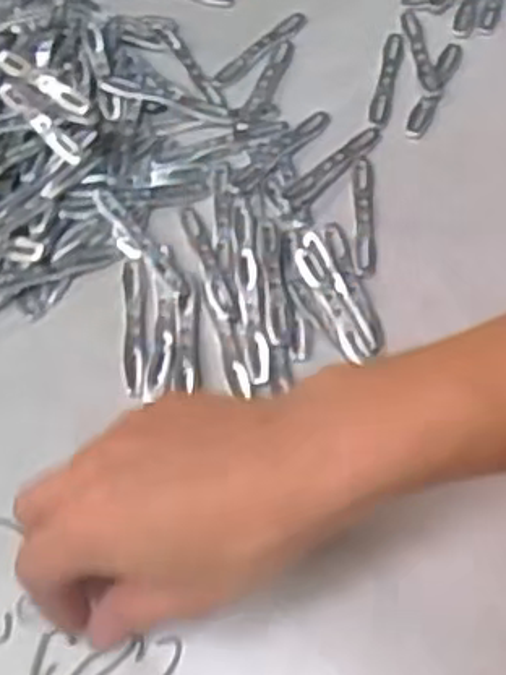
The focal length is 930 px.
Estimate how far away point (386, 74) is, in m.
0.489
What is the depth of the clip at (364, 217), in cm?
43.8
